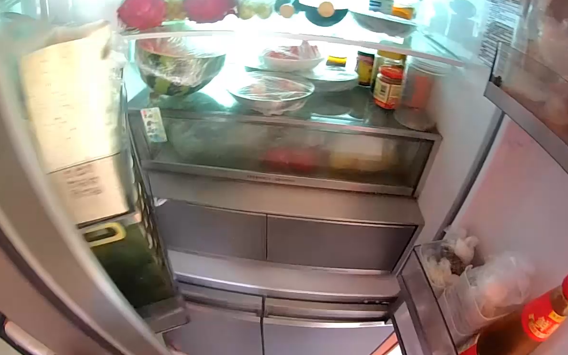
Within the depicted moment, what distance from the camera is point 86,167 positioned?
200 mm

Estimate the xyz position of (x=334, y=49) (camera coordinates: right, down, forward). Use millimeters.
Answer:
(157, -405, 862)

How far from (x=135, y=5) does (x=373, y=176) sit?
0.70 m

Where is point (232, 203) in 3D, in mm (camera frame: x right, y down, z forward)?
(-127, 66, 724)

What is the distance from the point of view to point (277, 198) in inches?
27.76

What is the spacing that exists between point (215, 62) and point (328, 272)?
2.084ft

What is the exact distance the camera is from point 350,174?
729 mm

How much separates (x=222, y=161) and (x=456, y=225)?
0.53 metres

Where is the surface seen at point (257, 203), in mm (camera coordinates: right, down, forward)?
(-66, 64, 719)

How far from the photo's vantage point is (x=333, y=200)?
2.284 ft

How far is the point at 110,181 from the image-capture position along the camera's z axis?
0.22 m

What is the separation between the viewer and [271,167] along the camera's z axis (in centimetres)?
69.4

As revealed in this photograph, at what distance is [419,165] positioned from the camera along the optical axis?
637 mm

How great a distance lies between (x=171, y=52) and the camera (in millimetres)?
521

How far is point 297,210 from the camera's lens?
707 mm
